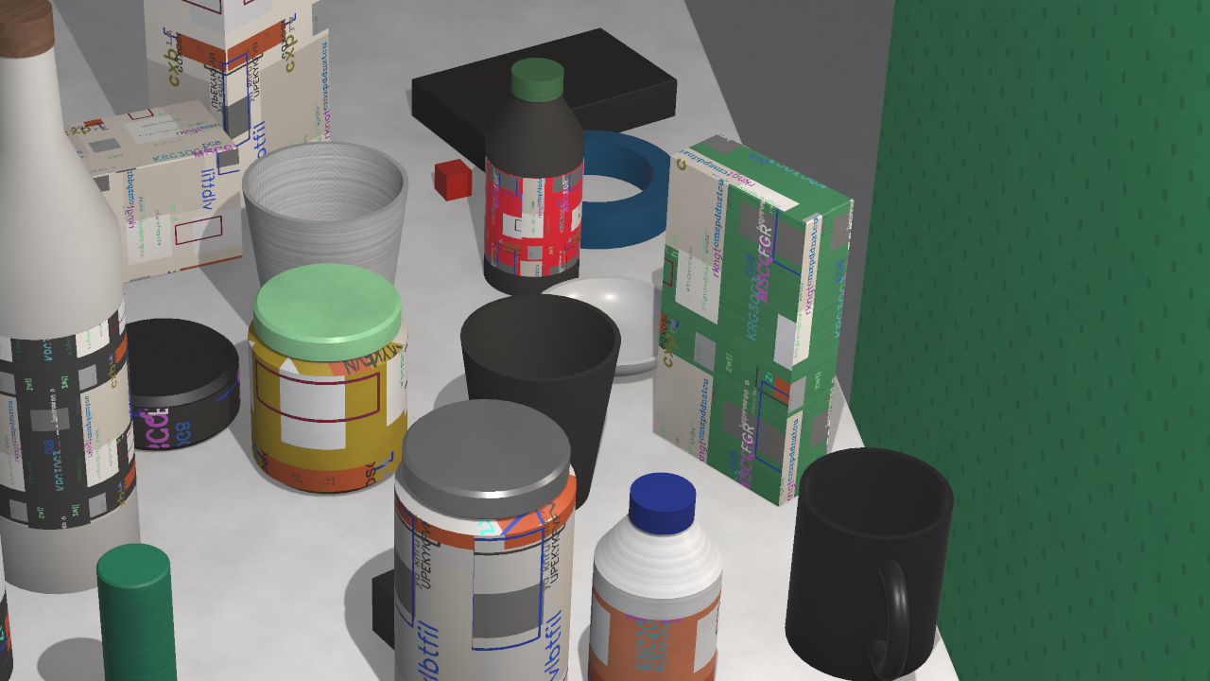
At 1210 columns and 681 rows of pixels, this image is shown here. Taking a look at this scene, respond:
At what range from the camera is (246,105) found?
158.5 cm

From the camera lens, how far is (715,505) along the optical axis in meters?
1.384

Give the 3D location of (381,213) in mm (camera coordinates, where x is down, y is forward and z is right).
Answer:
(-68, 1410, -120)

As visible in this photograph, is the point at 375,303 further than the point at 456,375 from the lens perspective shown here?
No

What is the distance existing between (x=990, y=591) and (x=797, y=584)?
1079mm

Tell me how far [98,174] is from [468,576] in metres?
0.451

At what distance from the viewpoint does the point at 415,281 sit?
1.558 metres

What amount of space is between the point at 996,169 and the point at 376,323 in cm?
101.4

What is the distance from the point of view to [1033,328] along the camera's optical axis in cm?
215.7

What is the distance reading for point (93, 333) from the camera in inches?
48.41

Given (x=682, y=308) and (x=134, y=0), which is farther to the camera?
(x=134, y=0)

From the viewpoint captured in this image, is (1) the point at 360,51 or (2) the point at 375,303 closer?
(2) the point at 375,303

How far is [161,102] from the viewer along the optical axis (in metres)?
1.603

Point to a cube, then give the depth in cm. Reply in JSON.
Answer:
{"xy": [453, 180], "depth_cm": 163.3}

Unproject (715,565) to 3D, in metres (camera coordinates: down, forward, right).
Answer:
(0.102, 1.195, 0.050)

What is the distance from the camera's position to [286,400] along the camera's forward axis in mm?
1343

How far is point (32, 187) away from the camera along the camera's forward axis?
1191 millimetres

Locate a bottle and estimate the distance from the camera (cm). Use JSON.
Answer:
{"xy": [655, 589], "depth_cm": 118.0}

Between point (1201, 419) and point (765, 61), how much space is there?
2055 mm
